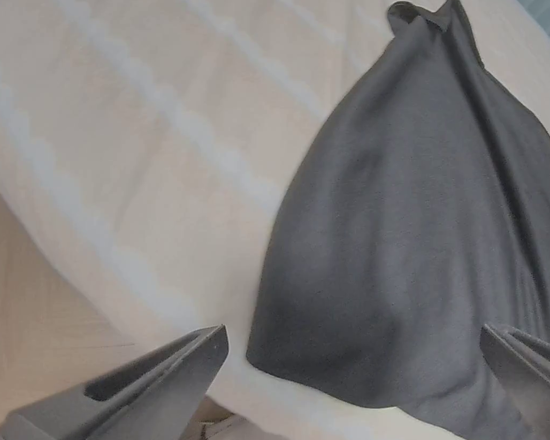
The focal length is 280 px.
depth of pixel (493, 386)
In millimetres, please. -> 142 millimetres
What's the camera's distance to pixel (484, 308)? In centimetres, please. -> 15.8 centimetres
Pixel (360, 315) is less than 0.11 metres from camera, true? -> no
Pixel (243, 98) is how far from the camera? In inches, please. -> 6.7 inches
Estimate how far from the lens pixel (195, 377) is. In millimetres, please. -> 86 millimetres
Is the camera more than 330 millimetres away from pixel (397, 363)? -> no
